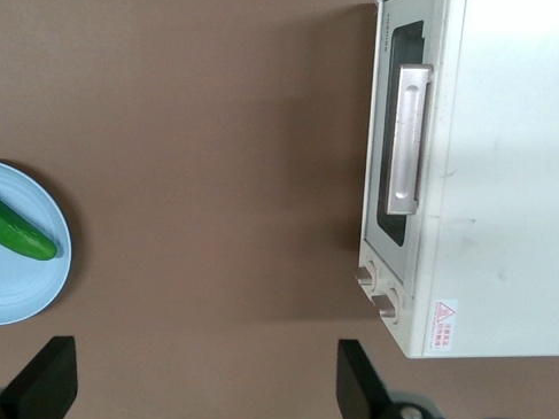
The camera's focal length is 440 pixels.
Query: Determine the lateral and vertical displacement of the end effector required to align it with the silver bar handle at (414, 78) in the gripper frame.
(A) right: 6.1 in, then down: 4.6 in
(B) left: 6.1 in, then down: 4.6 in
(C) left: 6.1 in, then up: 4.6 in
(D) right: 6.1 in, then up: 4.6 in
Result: (D)
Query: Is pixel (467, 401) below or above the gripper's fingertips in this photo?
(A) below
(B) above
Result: (A)
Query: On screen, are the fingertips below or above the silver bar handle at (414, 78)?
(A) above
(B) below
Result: (B)
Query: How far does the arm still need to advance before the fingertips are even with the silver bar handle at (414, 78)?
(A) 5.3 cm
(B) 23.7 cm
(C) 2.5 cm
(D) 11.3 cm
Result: (B)
